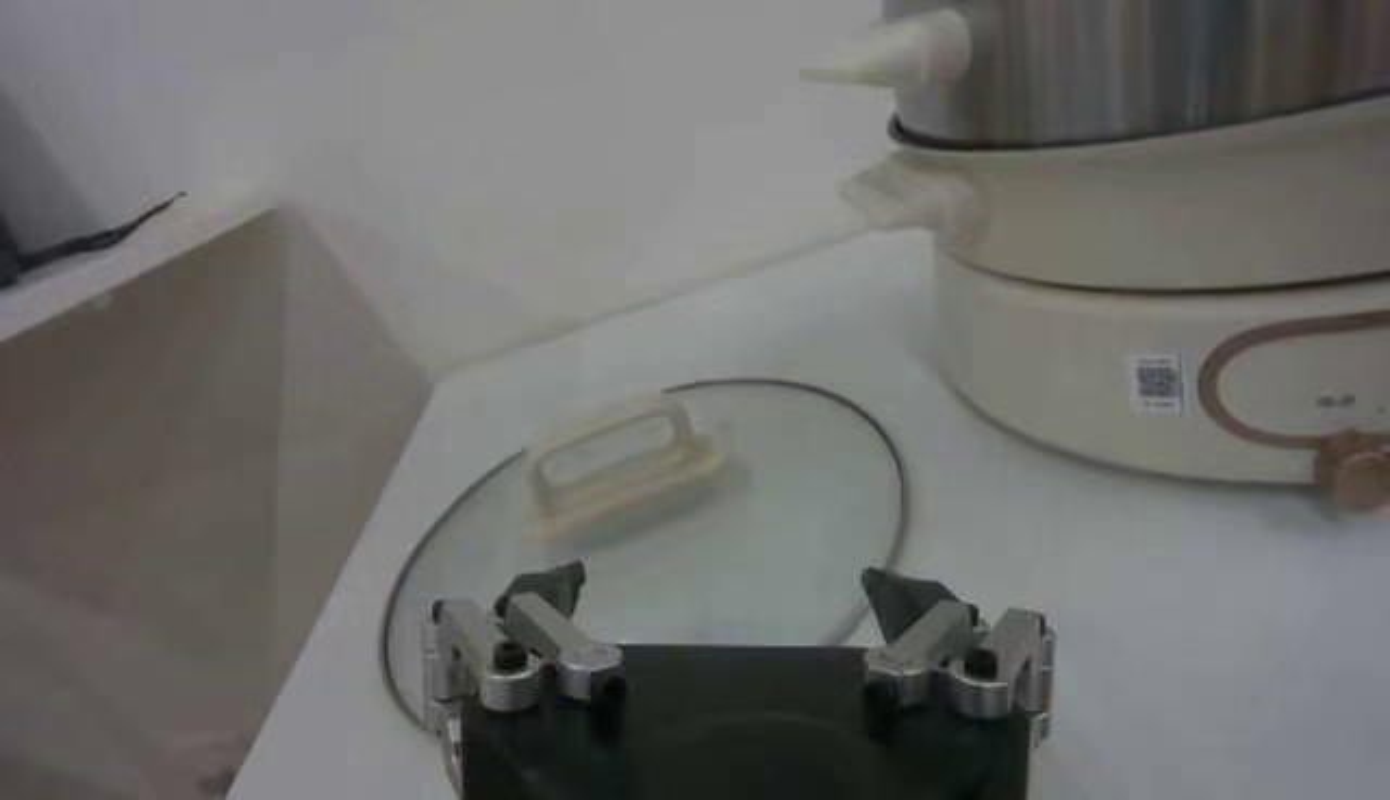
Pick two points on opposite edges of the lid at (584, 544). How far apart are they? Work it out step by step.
Actual size ≈ 27.9 cm
Opposite edges: (400, 577), (905, 488)
Size in the image = √((905 − 400)² + (577 − 488)²) = 513 px
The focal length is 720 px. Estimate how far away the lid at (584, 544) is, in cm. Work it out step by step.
Distance from the camera = focal length × actual size ÷ size in the image = 720 × 27.9 ÷ 513 = 39.2 cm
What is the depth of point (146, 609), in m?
0.787
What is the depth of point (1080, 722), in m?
0.227
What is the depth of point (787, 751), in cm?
12.8
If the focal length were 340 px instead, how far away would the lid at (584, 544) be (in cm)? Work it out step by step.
Distance from the camera = focal length × actual size ÷ size in the image = 340 × 27.9 ÷ 513 = 18.5 cm
